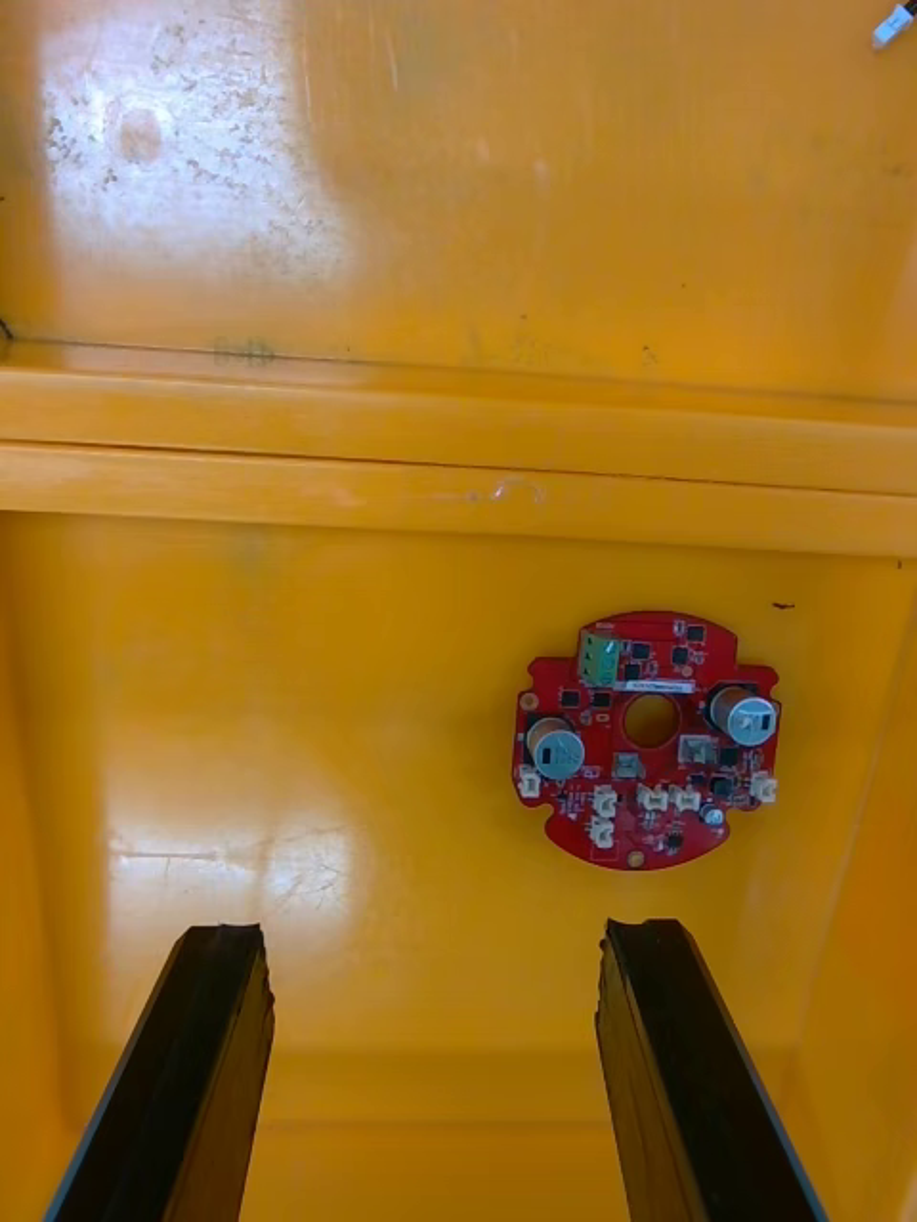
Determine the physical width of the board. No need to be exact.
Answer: 9 centimeters
